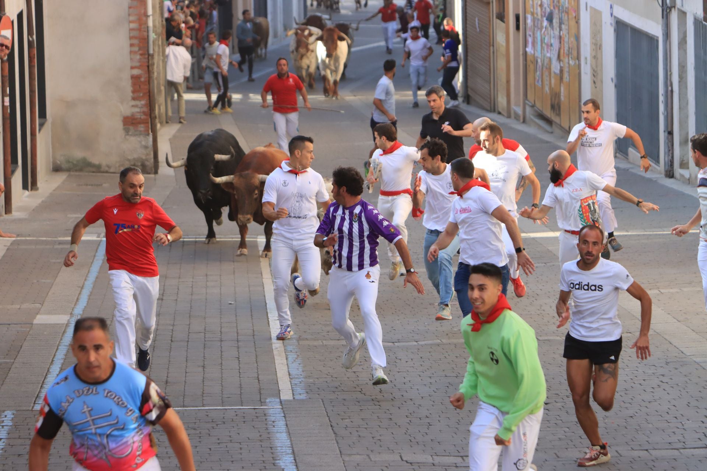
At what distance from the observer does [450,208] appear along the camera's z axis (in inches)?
432

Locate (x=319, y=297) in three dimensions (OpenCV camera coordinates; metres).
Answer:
(-0.39, 0.72, 12.22)

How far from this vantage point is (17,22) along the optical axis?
18203 mm

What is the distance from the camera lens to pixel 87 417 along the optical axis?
16.1ft

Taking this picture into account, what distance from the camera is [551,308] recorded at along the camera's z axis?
11242 millimetres

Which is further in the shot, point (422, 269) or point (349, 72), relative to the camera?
point (349, 72)

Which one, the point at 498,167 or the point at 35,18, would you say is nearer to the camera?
the point at 498,167

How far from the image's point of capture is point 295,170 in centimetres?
1057

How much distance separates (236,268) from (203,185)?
2091 millimetres

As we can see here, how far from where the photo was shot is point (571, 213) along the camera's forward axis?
1066cm

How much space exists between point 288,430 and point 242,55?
30638 mm

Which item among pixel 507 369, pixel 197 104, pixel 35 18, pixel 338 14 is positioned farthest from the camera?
pixel 338 14

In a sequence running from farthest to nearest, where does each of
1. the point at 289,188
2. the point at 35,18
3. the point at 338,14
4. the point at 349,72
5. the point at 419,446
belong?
the point at 338,14
the point at 349,72
the point at 35,18
the point at 289,188
the point at 419,446

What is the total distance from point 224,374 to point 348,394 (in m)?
1.23

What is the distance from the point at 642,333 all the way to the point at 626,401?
60.8 inches

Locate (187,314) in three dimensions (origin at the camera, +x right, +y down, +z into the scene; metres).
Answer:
(-1.78, 0.85, 11.31)

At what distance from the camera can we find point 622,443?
7.43m

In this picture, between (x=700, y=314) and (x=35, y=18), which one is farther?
(x=35, y=18)

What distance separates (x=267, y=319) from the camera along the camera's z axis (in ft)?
36.5

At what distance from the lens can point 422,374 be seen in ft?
30.2

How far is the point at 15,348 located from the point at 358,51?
36818 mm

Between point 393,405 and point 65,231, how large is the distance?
28.2 ft

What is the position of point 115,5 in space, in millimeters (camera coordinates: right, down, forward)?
(-4633, -4475, 20422)
